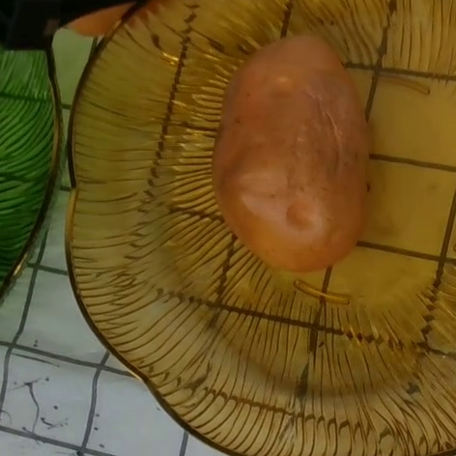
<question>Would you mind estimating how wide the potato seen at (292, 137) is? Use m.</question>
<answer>Approx. 0.062 metres.</answer>
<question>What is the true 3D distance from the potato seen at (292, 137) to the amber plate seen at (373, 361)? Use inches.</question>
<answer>Approx. 4.0 inches.</answer>
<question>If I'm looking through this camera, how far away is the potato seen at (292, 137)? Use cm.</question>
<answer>Approx. 34.0 centimetres.</answer>
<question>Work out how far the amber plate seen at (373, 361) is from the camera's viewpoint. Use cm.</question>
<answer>Approx. 38.1 centimetres.</answer>
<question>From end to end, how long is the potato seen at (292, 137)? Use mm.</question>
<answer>Approx. 94 millimetres.</answer>
